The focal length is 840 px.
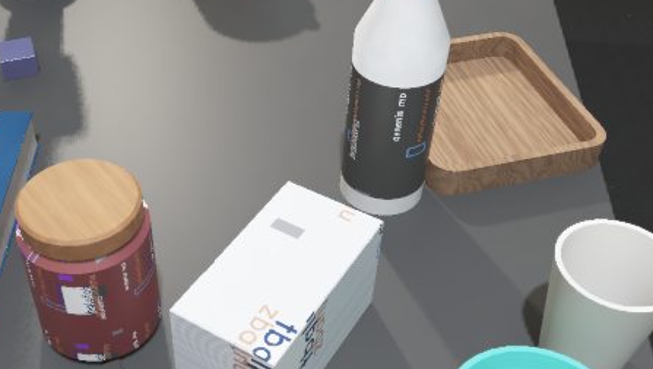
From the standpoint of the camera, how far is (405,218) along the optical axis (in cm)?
58.6

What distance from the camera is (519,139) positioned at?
0.652 m

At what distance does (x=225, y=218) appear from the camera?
57.5 cm

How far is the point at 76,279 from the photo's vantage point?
0.425m

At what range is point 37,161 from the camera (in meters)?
0.607

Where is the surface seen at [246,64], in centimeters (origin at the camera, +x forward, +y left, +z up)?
(71.3, 6.8, 10.1)

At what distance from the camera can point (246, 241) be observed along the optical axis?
461 millimetres

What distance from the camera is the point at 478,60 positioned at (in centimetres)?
72.9

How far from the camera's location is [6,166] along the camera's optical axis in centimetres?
55.4

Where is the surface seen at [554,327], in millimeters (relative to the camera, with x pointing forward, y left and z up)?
(474, -125, -79)

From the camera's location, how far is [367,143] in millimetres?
550

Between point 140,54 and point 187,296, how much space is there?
13.58 inches

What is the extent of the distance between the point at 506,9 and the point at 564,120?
0.566 feet

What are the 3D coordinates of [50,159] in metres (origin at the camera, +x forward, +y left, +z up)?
(0.609, 0.205, 0.019)
